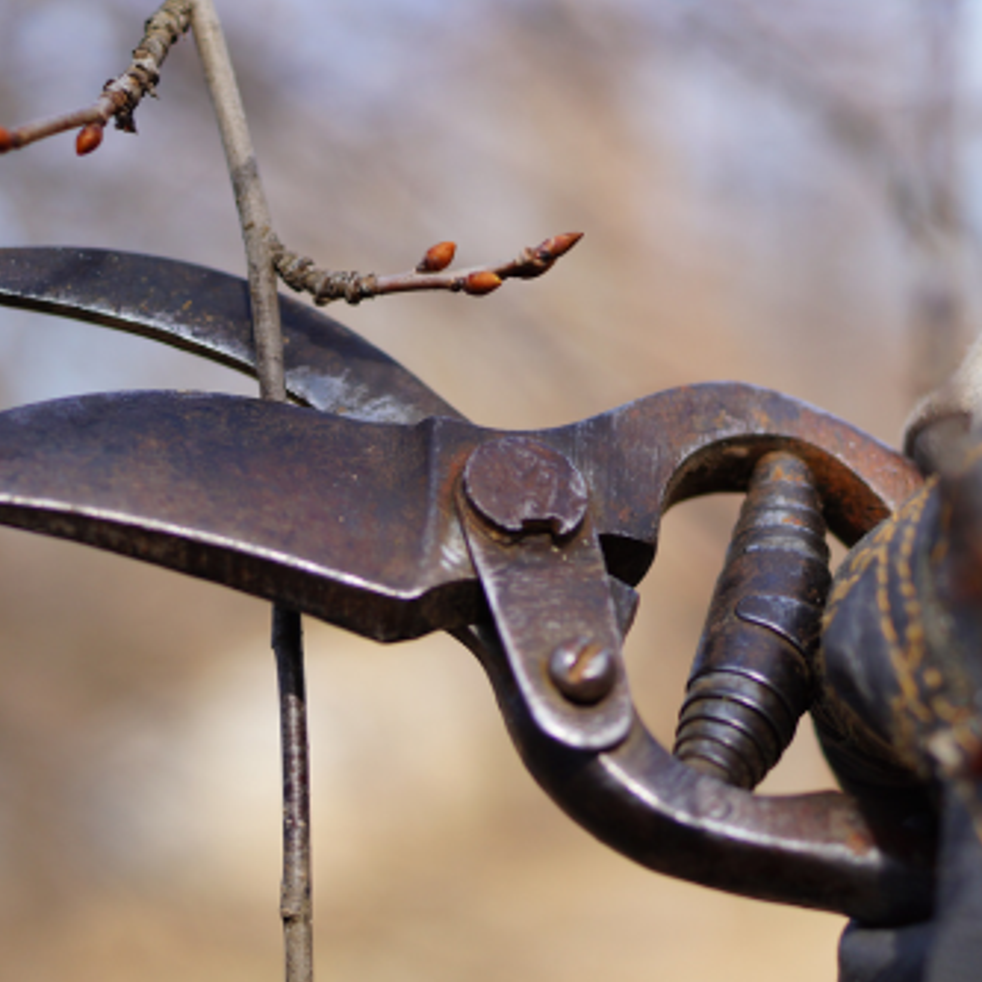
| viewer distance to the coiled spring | 0.180 meters |
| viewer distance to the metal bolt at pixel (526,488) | 0.178 meters |
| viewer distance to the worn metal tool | 0.172 meters |
